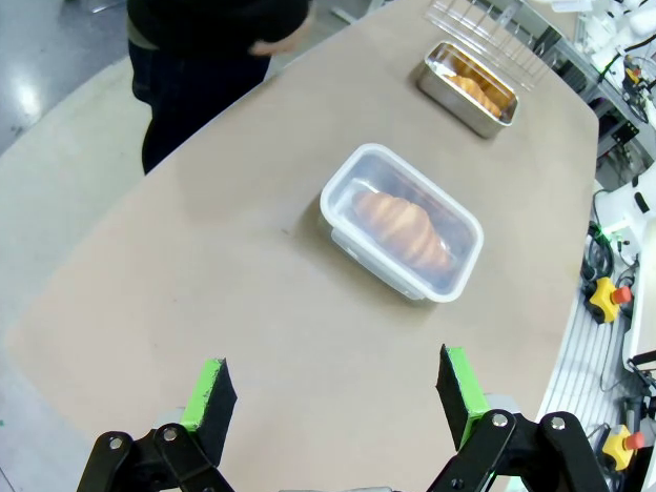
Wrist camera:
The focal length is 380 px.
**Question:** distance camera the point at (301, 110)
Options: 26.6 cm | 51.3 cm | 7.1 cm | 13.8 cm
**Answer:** 51.3 cm

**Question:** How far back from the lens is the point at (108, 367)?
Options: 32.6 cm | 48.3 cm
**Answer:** 32.6 cm

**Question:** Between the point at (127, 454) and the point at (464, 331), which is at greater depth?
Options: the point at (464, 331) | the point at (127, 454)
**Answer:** the point at (464, 331)

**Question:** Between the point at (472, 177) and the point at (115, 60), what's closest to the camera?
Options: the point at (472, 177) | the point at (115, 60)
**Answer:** the point at (472, 177)

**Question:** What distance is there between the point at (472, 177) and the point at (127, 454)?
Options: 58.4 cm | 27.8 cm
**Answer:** 58.4 cm

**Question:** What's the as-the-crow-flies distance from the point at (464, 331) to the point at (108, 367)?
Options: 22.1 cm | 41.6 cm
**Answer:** 41.6 cm

